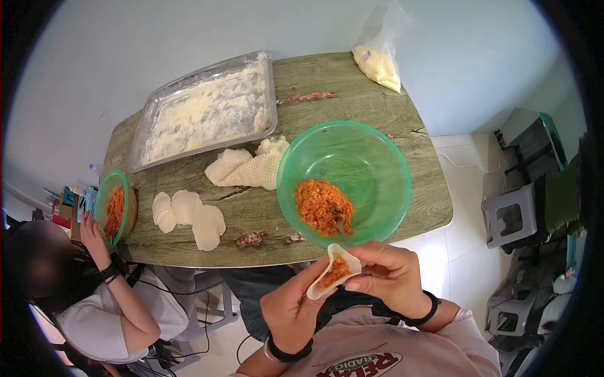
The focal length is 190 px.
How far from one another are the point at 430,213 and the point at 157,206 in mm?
659

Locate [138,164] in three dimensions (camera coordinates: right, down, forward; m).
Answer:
(-0.496, -0.052, 0.448)

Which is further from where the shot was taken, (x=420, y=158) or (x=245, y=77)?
(x=245, y=77)

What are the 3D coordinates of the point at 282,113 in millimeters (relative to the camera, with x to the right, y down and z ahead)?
(-40, -171, 468)

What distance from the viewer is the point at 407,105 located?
44.5cm

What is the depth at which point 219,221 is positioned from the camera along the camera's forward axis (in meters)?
0.388

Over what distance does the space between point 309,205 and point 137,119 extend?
765 millimetres

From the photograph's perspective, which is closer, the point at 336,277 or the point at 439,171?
the point at 336,277

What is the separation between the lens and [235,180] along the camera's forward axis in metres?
0.396

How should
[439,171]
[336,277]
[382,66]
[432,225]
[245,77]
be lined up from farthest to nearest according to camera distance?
[245,77], [382,66], [439,171], [432,225], [336,277]

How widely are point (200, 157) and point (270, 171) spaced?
22.3 centimetres

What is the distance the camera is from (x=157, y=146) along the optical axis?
0.482 metres

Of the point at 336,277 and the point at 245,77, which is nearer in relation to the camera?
the point at 336,277

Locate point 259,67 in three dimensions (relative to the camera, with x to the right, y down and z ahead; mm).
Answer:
(-124, -362, 530)

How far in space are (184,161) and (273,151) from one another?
0.272 metres

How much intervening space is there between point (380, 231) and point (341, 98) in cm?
34.2

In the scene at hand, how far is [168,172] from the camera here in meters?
0.447

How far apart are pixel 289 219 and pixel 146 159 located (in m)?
0.511

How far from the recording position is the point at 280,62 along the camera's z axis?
0.534m

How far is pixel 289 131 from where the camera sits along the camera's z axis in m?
0.443

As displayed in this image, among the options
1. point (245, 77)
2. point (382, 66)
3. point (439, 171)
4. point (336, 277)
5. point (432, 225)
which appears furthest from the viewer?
point (245, 77)

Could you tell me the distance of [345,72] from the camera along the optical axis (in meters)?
0.500

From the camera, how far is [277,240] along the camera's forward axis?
0.369 m
